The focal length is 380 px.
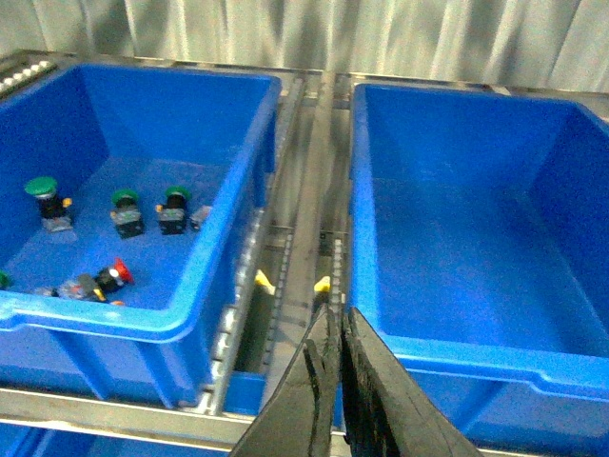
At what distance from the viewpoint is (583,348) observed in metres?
0.47

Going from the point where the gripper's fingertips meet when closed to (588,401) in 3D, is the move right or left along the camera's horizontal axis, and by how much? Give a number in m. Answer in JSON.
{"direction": "right", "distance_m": 0.187}

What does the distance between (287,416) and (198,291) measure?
24.2cm

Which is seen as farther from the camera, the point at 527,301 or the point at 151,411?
the point at 527,301

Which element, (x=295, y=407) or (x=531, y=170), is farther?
(x=531, y=170)

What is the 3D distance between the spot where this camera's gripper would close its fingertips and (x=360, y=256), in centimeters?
22.8

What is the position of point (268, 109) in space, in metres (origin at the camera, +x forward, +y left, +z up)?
(0.558, 0.053, 0.185)

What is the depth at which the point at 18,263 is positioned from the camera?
523 millimetres

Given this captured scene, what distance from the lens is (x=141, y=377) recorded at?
0.33 metres

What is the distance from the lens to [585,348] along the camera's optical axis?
0.47 metres

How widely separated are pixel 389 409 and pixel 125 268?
50.8 centimetres

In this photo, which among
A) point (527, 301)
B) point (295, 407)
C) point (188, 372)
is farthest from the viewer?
point (527, 301)

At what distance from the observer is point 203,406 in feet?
1.21

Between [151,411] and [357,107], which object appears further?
[357,107]

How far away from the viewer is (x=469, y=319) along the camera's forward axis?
0.49 meters

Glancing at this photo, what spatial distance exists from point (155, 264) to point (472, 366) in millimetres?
432

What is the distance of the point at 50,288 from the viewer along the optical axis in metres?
0.48

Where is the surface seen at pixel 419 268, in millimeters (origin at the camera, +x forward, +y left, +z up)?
(559, -168, -49)

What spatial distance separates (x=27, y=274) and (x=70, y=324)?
0.32 meters

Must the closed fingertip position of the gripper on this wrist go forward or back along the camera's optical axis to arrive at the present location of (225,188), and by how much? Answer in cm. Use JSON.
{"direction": "forward", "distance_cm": 29.6}

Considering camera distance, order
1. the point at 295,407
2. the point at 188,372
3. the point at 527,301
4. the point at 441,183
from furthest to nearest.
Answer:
the point at 441,183 → the point at 527,301 → the point at 188,372 → the point at 295,407

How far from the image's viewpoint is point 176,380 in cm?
33.5

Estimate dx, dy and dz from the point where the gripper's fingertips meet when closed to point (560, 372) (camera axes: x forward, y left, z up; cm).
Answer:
(14.1, -15.6, -6.7)

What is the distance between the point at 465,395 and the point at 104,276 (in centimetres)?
42.9

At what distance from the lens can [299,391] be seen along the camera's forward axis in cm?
6.8

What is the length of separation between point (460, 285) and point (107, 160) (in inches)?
26.47

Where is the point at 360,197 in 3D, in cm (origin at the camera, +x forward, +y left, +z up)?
(40.2, -5.8, 3.9)
